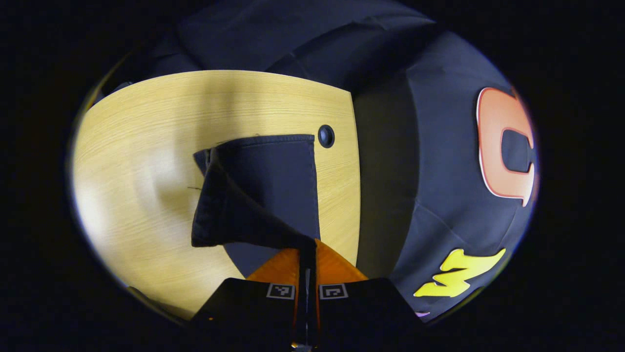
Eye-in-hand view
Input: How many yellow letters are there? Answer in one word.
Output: One
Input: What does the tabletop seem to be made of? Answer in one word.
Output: Wood
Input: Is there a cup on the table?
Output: No, there is no cup on the table.
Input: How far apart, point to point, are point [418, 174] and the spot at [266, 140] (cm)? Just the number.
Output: 33.4
